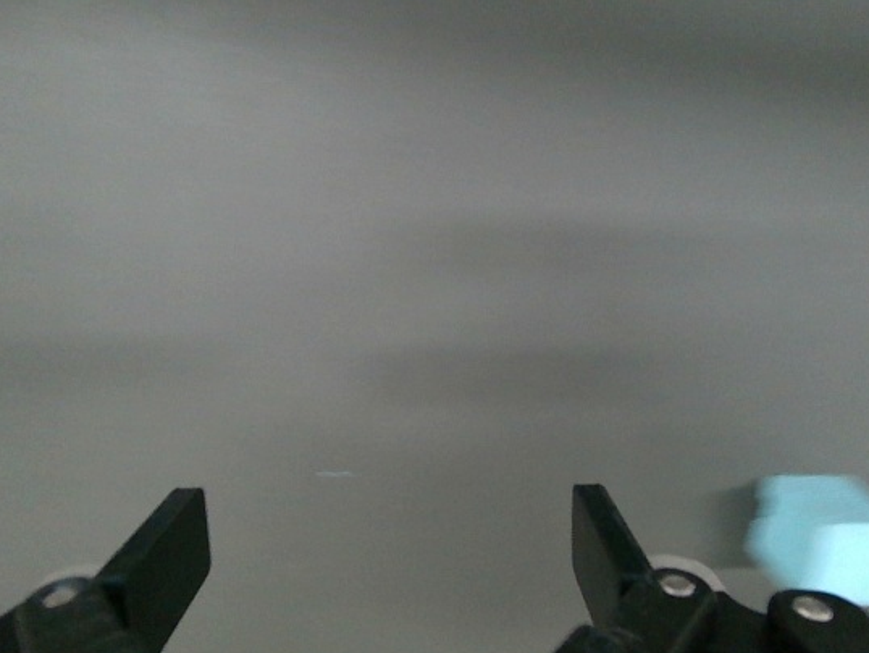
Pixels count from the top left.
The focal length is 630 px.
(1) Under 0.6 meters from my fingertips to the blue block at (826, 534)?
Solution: Yes.
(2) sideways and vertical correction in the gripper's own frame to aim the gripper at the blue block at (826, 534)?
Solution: 0.265 meters to the right; 0.116 meters down.
